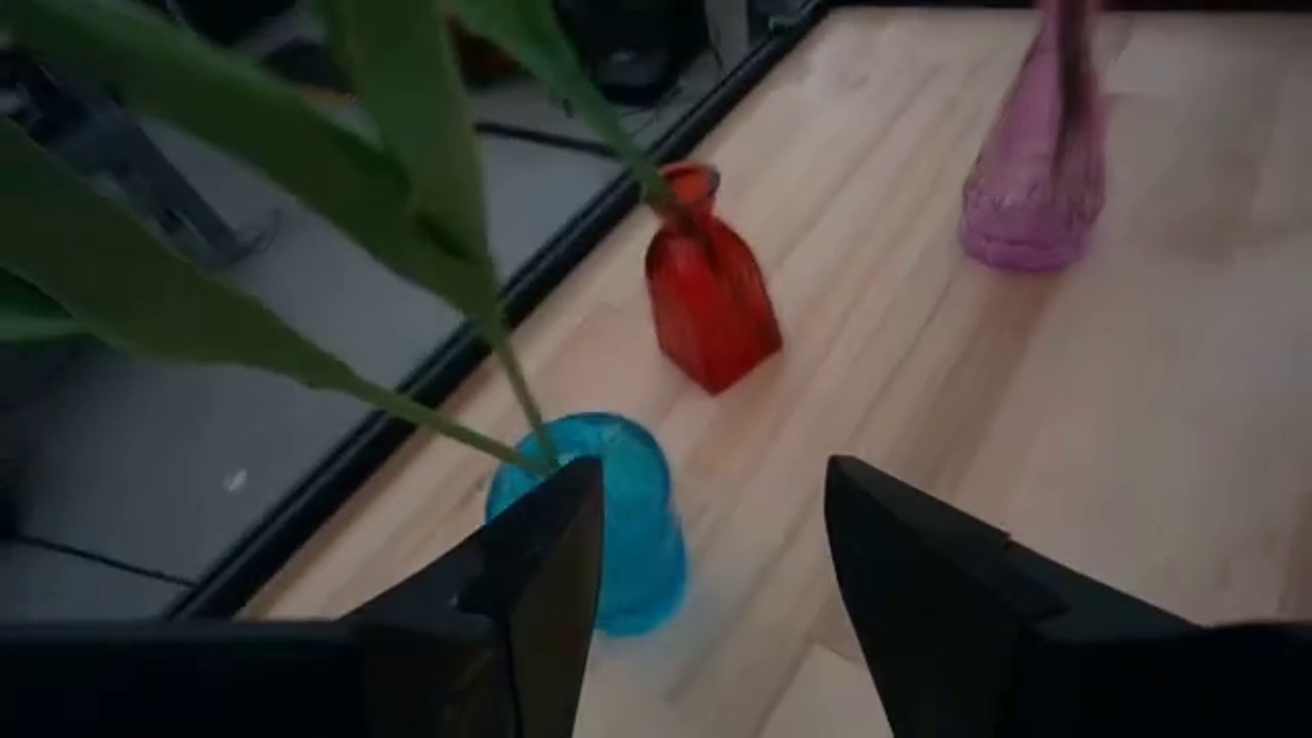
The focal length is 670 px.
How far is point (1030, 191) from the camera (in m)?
0.331
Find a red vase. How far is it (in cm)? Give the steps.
Pixel: (712, 310)
Opposite edges: (665, 169), (734, 382)
Size in the image = √((734 − 665)² + (382 − 169)²) = 224 px
Physical size ≈ 11.5 cm
Distance from the camera = focal length × physical size ÷ size in the image = 670 × 11.5 ÷ 224 = 34.4 cm
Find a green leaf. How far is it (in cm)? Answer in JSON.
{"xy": [160, 310], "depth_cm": 11.0}
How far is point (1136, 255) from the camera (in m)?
0.348
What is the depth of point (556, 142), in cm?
227.9
